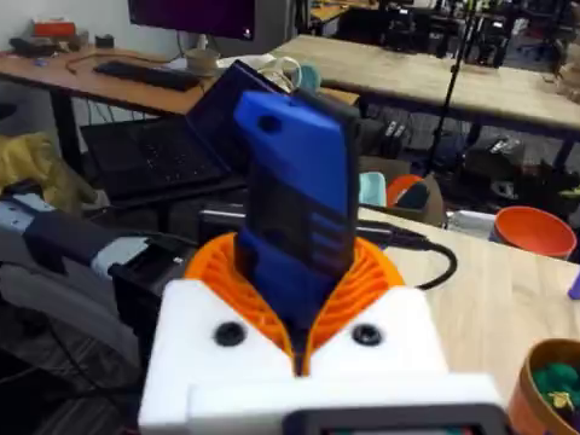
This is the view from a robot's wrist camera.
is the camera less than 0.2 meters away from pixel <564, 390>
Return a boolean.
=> False
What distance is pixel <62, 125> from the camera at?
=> Roughly 1.97 meters
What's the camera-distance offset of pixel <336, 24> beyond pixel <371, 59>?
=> Roughly 1.12 meters
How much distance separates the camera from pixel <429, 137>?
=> Roughly 3.14 meters
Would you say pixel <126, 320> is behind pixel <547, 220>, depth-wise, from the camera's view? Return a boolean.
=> False
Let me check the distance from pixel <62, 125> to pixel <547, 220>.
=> Roughly 1.92 meters
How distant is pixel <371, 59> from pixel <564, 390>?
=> Roughly 2.25 meters
